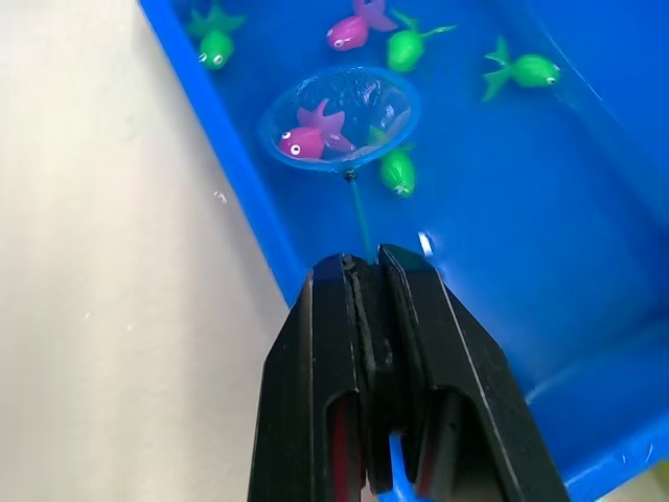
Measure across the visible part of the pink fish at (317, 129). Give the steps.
Real size ~ 2.8 cm
Opposite edges: (281, 138), (343, 124)
Size in pixels = sqrt((343 - 281)**2 + (138 - 124)**2) = 64 px
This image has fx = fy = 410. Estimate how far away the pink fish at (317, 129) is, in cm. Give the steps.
Depth = focal length * real size / size in pixels = 410 * 2.8 / 64 = 17.9 cm
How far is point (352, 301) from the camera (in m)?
0.07
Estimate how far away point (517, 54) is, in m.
0.20
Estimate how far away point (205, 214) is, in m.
0.20
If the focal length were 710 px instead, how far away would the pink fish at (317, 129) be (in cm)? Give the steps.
Depth = focal length * real size / size in pixels = 710 * 2.8 / 64 = 31.1 cm
